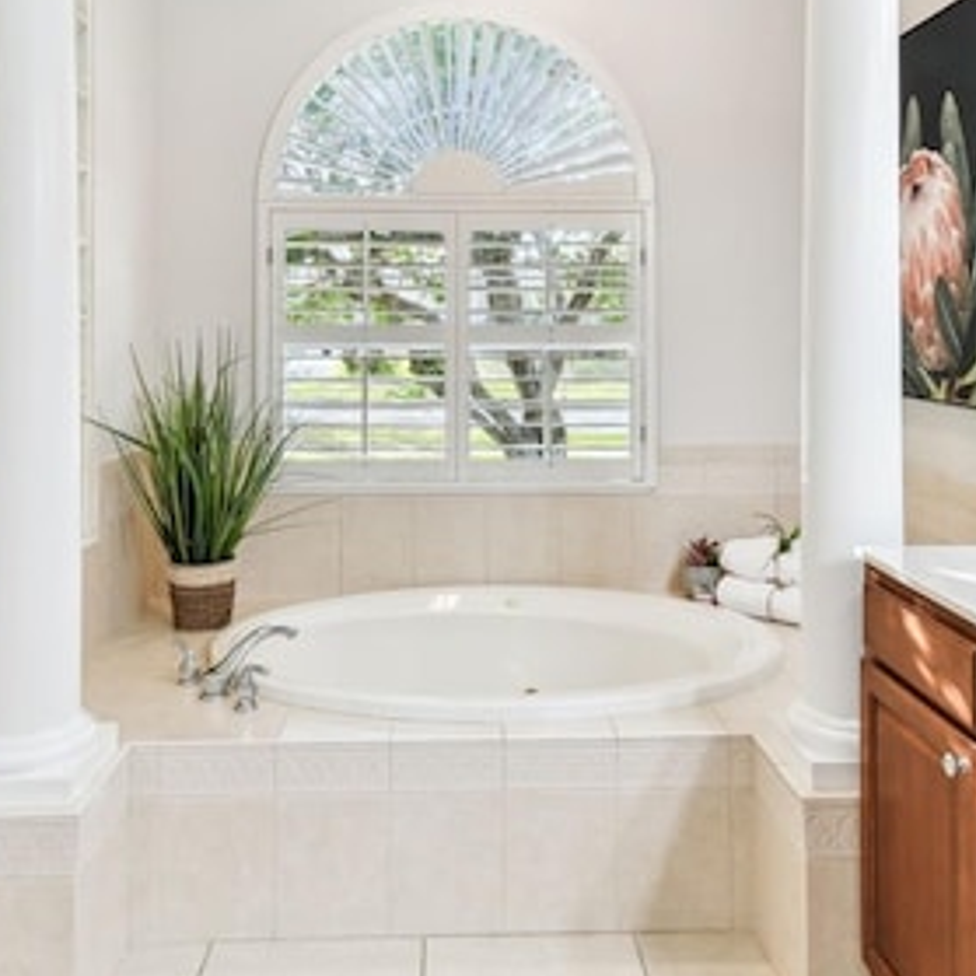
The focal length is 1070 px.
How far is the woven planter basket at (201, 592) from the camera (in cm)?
294.7
